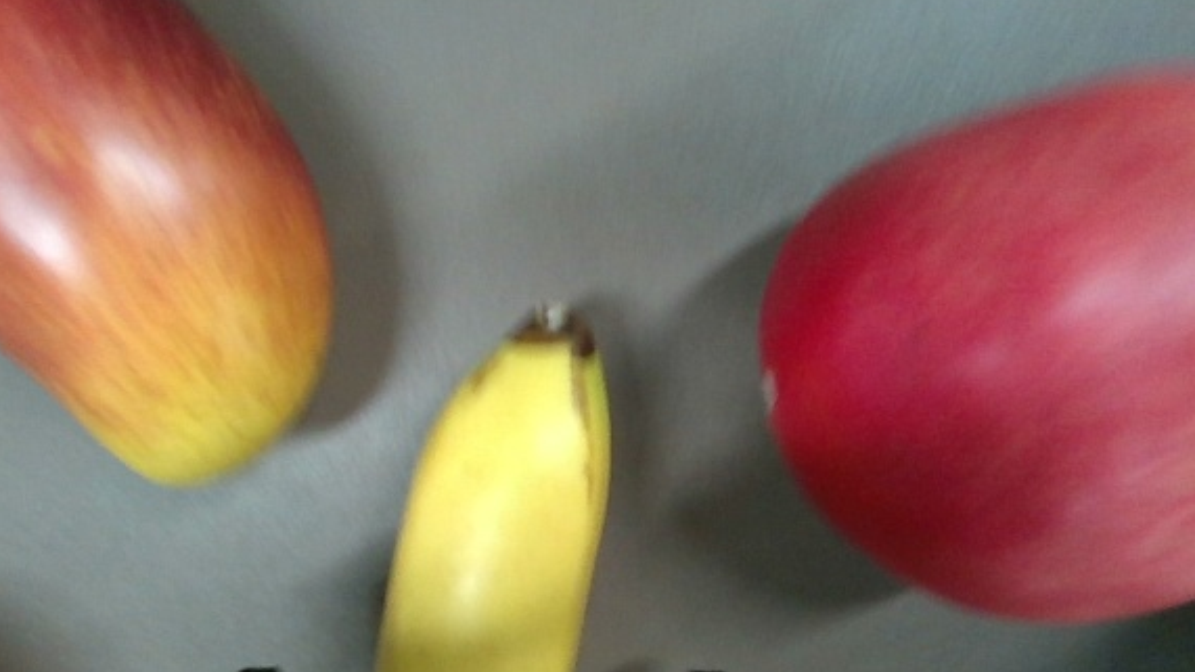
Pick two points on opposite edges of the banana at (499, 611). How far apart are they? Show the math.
True size: about 3.5 cm
Opposite edges: (385, 603), (583, 617)
Size in pixels = sqrt((583 - 385)^2 + (617 - 603)^2) = 198 px
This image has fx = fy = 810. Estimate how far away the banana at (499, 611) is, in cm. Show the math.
Depth = focal length * true size / size in pixels = 810 * 3.5 / 198 = 14.3 cm
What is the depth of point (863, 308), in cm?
10.4
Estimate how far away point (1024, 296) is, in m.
0.09
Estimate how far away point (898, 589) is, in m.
0.17
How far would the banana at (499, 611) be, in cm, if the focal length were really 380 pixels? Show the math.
Depth = focal length * true size / size in pixels = 380 * 3.5 / 198 = 6.7 cm
